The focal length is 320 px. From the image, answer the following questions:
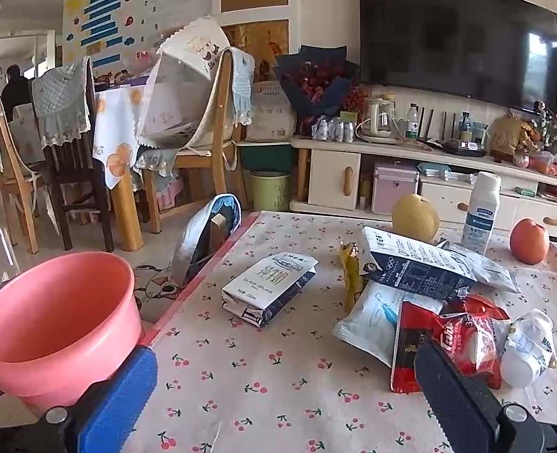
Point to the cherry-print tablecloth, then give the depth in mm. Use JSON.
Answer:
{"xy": [269, 448], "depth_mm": 191}

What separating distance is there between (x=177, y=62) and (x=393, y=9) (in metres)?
1.144

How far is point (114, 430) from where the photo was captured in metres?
0.067

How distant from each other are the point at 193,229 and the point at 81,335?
0.263 metres

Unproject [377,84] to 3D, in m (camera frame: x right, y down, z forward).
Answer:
(0.533, -0.783, 1.581)

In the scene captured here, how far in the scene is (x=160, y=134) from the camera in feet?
4.704

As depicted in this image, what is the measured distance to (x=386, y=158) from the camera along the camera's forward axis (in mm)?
1534

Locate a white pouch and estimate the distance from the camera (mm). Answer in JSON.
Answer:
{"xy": [368, 314], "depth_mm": 272}

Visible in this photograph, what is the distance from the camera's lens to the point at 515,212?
1.332 metres

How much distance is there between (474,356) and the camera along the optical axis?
0.228m

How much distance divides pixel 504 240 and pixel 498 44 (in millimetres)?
1509

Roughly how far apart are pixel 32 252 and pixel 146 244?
0.806 m

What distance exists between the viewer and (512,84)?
1.322 metres

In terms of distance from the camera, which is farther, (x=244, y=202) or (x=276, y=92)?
(x=244, y=202)

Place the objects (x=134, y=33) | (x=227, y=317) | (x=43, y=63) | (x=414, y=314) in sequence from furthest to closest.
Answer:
(x=43, y=63)
(x=134, y=33)
(x=227, y=317)
(x=414, y=314)

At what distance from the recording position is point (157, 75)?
3.927 feet

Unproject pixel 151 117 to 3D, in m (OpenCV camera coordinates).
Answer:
(-0.595, -0.520, 1.373)

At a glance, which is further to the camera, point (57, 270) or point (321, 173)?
point (321, 173)

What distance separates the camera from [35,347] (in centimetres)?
31.1
